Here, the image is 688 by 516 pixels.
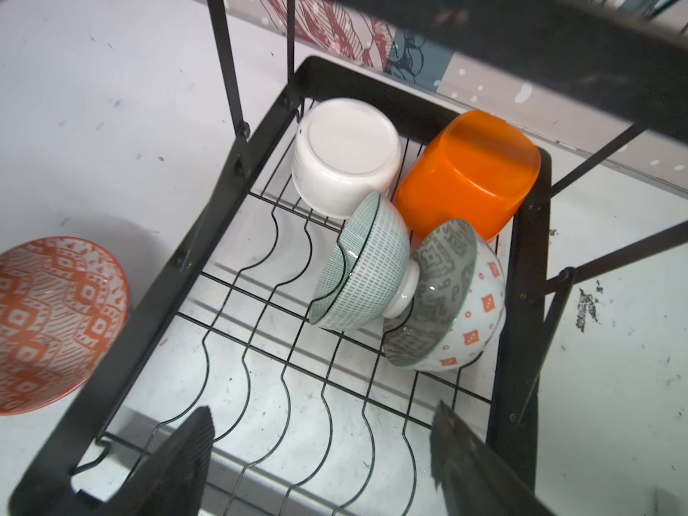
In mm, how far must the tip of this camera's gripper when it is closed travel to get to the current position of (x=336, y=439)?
169

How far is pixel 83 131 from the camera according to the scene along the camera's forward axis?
0.31 metres

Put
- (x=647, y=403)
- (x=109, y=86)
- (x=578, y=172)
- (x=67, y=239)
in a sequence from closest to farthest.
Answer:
(x=67, y=239), (x=578, y=172), (x=647, y=403), (x=109, y=86)

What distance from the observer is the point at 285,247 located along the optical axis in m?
0.29

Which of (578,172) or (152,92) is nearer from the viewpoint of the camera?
(578,172)

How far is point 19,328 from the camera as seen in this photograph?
215mm

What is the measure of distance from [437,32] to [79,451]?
288 millimetres

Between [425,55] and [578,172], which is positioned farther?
[425,55]

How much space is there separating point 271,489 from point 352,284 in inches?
6.50

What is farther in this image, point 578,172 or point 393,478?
point 578,172

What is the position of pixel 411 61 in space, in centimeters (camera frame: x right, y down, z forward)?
(10.0, -27.7, 44.2)

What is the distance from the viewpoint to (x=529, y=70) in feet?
0.25

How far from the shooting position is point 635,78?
7.2 centimetres

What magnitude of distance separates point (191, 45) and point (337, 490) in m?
0.52

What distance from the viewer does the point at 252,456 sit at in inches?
8.83

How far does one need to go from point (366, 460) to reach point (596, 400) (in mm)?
236

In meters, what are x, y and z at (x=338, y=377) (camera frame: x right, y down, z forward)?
(-0.006, 0.097, 0.255)

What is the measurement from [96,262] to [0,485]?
161 millimetres

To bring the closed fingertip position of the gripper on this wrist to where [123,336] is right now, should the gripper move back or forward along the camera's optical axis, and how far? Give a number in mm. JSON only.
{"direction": "forward", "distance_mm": 89}

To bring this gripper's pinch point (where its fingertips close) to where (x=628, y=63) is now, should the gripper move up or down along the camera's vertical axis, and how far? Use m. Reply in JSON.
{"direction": "up", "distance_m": 0.091}

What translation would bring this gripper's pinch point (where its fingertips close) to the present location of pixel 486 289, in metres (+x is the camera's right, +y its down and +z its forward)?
(0.095, -0.031, 0.091)

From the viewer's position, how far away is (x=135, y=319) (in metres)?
0.19

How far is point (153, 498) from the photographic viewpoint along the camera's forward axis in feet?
0.20

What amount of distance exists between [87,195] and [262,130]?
0.648ft

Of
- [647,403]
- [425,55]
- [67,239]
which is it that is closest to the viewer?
[67,239]

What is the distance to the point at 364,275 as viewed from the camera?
183 mm

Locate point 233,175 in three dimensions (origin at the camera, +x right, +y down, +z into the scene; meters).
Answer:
(-0.093, -0.065, 0.235)
